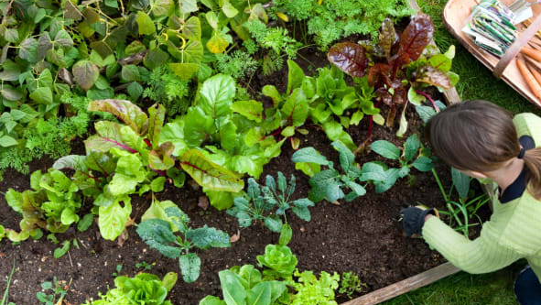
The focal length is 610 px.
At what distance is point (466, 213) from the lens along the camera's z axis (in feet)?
9.43

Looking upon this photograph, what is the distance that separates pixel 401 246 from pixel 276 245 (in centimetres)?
63

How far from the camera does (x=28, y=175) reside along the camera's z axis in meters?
3.08

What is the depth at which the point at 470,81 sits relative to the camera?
3.31 m

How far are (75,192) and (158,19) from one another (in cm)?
89

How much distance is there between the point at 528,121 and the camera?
8.31 feet

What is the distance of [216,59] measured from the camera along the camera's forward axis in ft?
9.71

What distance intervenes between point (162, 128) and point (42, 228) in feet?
2.55

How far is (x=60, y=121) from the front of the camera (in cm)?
298

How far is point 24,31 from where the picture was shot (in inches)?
117

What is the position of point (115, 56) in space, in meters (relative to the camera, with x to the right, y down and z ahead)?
(-0.73, -0.46, 2.96)

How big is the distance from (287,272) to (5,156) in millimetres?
1421

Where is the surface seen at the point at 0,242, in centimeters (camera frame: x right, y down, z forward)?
(-126, 41, 303)

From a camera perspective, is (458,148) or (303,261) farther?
(303,261)

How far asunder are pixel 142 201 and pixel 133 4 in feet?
3.07

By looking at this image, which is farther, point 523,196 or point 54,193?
point 54,193

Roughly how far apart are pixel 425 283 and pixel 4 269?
1.99 metres

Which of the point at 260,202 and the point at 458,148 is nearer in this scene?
the point at 458,148

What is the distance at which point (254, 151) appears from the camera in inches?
109

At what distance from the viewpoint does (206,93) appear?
8.65ft

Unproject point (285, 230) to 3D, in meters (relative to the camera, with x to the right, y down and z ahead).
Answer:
(0.07, 0.35, 2.80)
